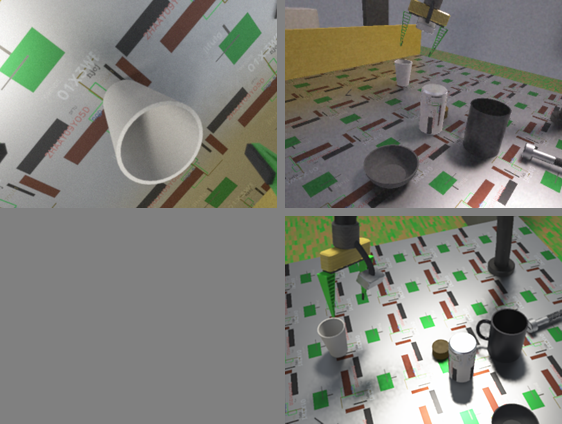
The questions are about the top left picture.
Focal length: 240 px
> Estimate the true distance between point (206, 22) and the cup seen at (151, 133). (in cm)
Approximately 13.5cm.
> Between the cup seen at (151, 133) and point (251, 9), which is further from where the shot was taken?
I think point (251, 9).
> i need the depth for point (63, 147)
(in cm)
About 25.3cm.
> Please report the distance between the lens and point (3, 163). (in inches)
9.3in.
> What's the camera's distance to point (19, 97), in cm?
21.9cm.
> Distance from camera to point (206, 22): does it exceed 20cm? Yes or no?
yes
